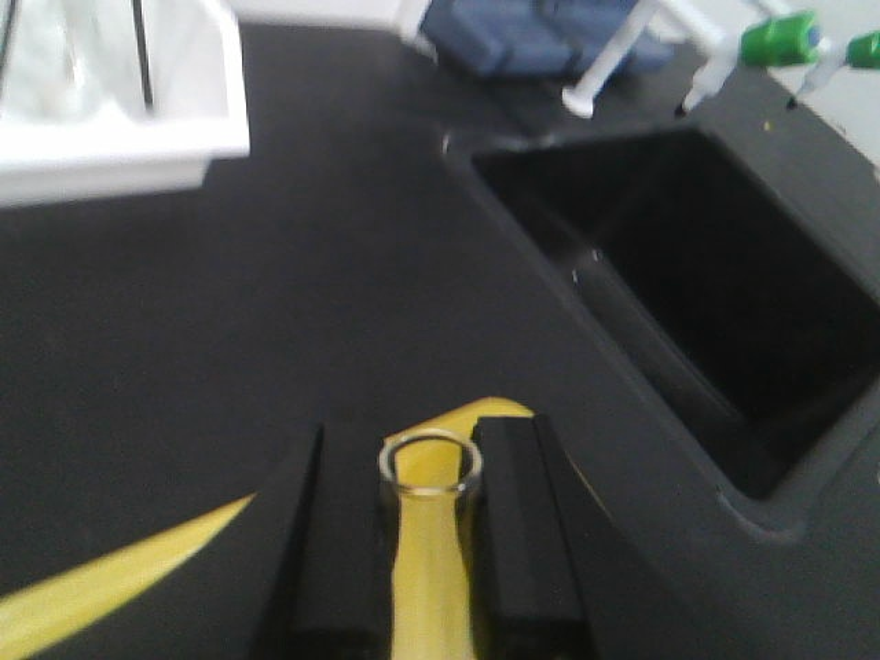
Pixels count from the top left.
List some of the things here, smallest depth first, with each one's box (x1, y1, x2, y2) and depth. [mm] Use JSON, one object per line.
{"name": "yellow curved object", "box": [385, 397, 534, 660], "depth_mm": 107}
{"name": "yellow curved object", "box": [0, 496, 252, 660], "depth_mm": 256}
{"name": "green and white faucet", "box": [562, 0, 826, 118], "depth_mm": 520}
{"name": "black sink", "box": [474, 131, 880, 499], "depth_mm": 955}

